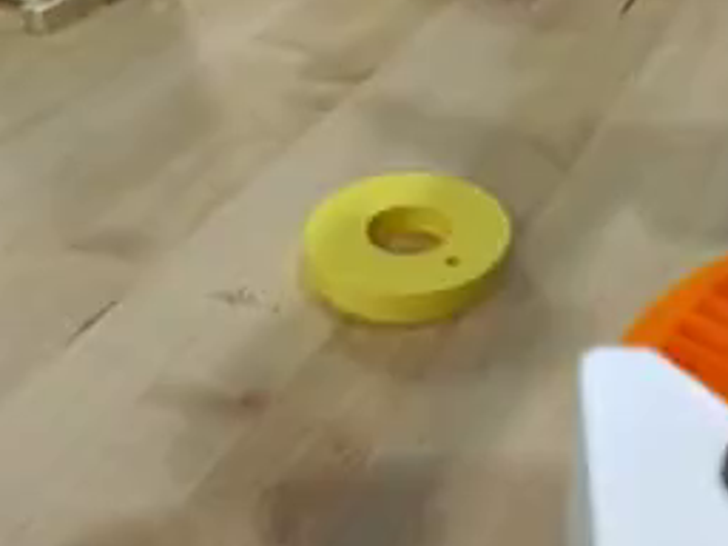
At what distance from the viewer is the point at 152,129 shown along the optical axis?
1.863ft

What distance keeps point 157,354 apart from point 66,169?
6.08 inches

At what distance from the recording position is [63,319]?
45.1cm

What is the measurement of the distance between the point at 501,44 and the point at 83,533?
1.263 ft

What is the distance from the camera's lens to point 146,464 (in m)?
0.385

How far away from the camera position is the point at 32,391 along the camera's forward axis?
420 mm

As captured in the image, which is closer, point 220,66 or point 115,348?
point 115,348

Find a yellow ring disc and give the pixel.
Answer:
(408, 245)

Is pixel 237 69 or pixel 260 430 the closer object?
pixel 260 430

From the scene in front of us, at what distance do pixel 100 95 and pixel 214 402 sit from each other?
0.857 ft

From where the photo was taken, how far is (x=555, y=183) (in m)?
0.503

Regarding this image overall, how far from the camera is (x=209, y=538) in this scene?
0.358 metres

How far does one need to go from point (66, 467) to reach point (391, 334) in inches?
5.01

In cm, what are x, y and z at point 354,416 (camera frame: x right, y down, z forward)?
(-0.2, 5.3, 39.4)

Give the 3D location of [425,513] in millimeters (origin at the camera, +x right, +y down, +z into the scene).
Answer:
(22, 81, 355)

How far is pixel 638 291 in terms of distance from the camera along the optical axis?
43.5 cm

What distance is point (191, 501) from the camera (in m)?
0.370
